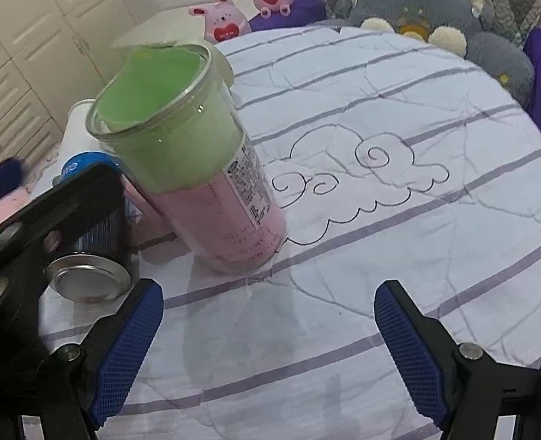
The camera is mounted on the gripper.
> What's the distance to the spot at (86, 67) from the camera position (cm)?
160.9 centimeters from the camera.
> What's the distance to the spot at (376, 73) from the camera position (cm)?
30.4 centimeters from the camera.
> What's the distance to the spot at (342, 93) from the camera position (cm)?
29.8 centimeters from the camera.
> What's the distance to the spot at (135, 197) from the camera position (cm)?
22.1 centimeters from the camera.
